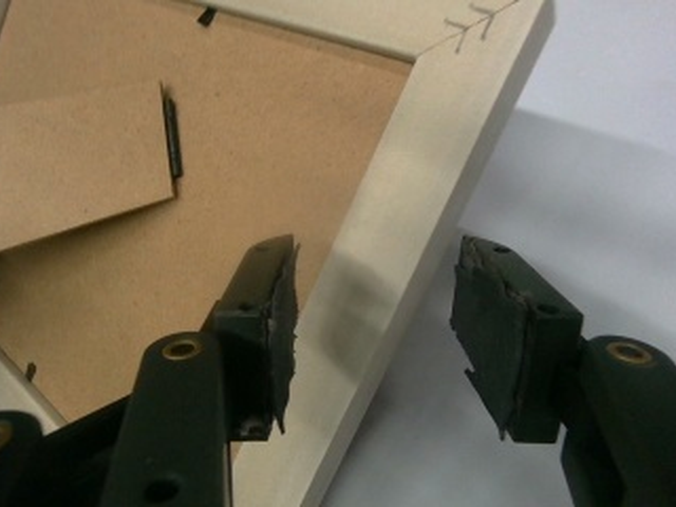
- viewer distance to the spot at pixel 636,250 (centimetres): 16.0
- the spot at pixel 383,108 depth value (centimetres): 12.2
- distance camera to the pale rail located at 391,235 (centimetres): 11.4
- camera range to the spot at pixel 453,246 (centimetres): 17.9
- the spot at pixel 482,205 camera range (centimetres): 18.3
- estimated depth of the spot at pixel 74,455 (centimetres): 6.0
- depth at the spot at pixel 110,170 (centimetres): 14.9
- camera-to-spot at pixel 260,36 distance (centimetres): 14.1
